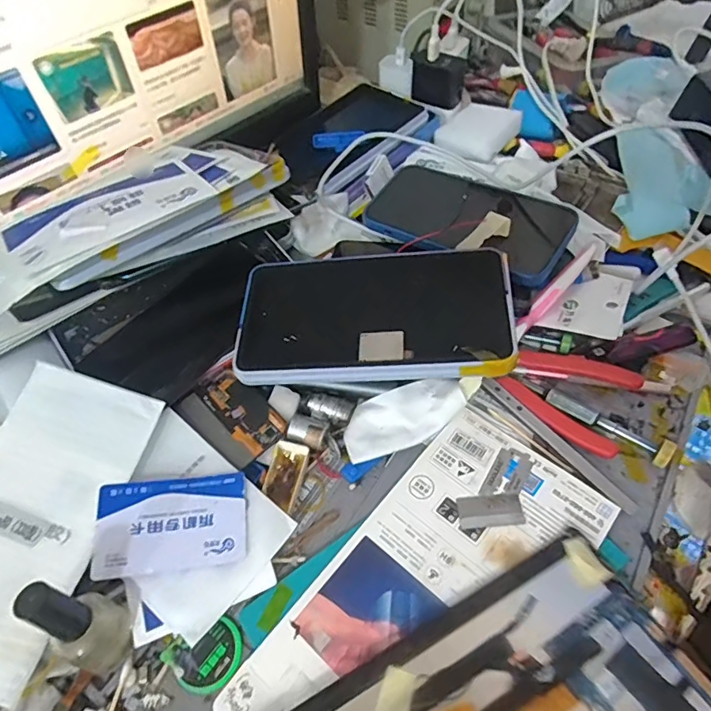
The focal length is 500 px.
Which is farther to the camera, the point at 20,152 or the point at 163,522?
the point at 20,152

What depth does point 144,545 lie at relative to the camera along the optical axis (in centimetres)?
28.8

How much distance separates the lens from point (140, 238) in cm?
33.3

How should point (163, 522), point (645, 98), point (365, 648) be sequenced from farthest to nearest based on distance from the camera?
point (645, 98)
point (163, 522)
point (365, 648)

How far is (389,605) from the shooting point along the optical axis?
27.7 centimetres

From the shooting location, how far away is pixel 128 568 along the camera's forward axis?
28.2cm

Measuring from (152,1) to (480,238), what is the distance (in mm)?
292

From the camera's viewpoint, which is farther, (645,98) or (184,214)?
(645,98)

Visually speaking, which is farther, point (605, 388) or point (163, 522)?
point (605, 388)

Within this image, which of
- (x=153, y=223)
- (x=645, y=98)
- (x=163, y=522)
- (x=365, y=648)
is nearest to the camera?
(x=365, y=648)

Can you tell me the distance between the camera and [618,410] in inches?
13.84

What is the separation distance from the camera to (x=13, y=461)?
0.975ft

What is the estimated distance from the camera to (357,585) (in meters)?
0.28

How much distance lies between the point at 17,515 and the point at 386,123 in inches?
18.21

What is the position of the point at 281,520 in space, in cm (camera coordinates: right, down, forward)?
(-4.5, 10.0, 29.9)

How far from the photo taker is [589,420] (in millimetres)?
336

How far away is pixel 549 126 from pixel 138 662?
22.15 inches

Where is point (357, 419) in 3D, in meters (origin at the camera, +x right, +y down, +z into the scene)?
(0.001, 0.044, 0.339)

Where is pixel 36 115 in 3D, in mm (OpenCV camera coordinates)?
(-221, -166, 342)

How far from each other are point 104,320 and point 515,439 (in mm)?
310

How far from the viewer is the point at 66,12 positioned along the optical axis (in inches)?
12.61

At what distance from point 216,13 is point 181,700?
0.47m

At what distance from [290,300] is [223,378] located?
2.99 inches
